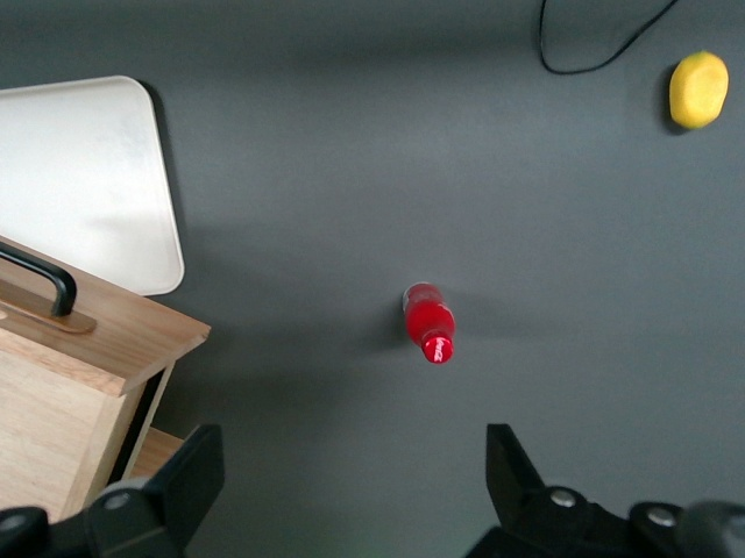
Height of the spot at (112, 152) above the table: 0.000 meters
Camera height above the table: 0.580 meters
